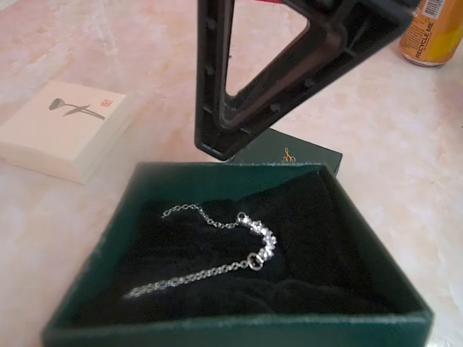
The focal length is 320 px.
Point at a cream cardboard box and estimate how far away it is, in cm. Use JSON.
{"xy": [56, 139], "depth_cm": 28.2}
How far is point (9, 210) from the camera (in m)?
0.278
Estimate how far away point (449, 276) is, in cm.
23.6
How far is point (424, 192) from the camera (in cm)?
28.4
